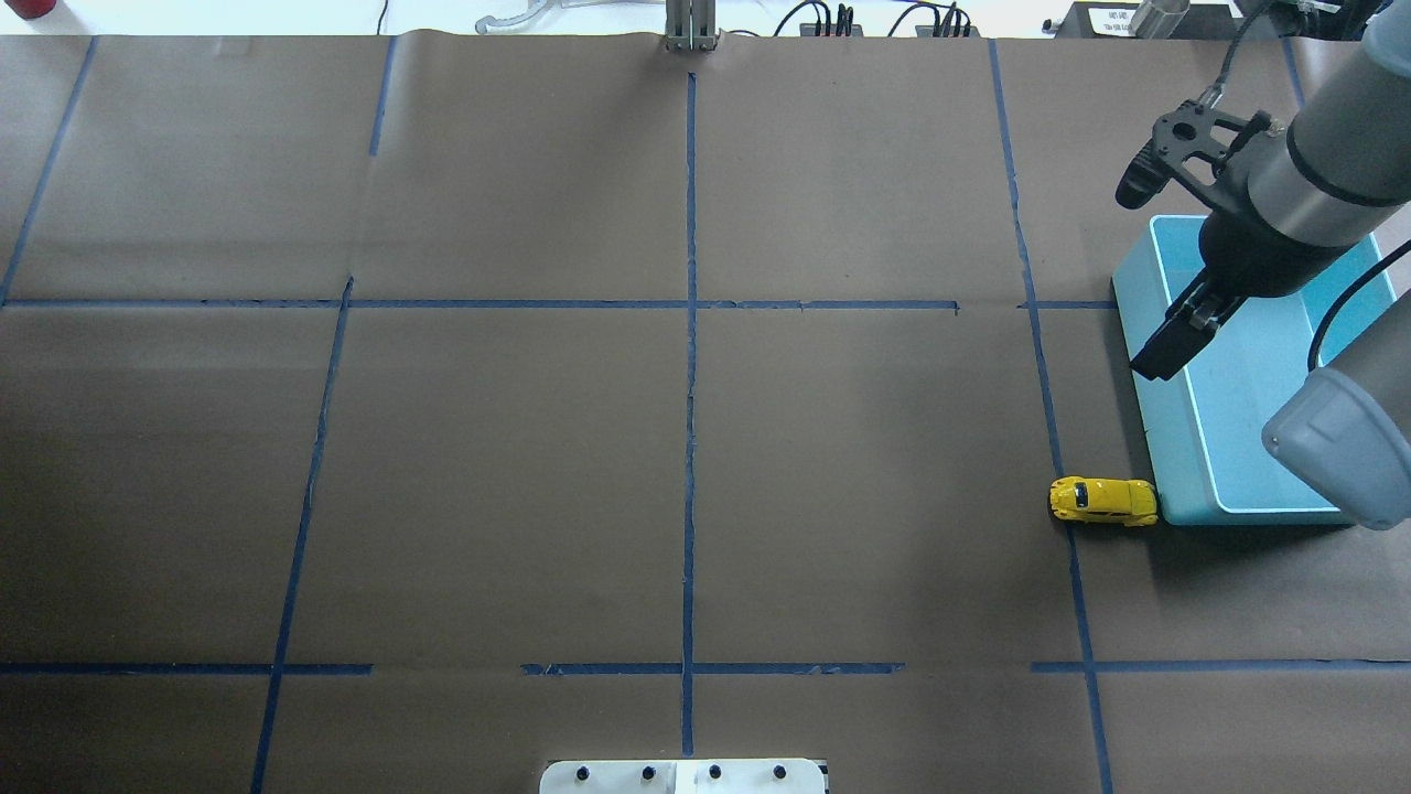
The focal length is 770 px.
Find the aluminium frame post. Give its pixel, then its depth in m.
(690, 25), 0.992 m
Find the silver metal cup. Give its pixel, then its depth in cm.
(1151, 19), 107.6 cm
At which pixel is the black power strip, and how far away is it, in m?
(844, 25), 1.123 m
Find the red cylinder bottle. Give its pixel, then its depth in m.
(28, 9), 1.162 m
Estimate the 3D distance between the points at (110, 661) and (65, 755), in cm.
8.5
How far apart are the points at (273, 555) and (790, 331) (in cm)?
59.9
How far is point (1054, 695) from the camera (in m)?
0.752
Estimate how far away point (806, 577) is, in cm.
78.9
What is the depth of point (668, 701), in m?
0.740
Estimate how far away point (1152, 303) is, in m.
0.819
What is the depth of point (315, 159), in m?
0.971
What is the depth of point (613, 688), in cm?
75.0
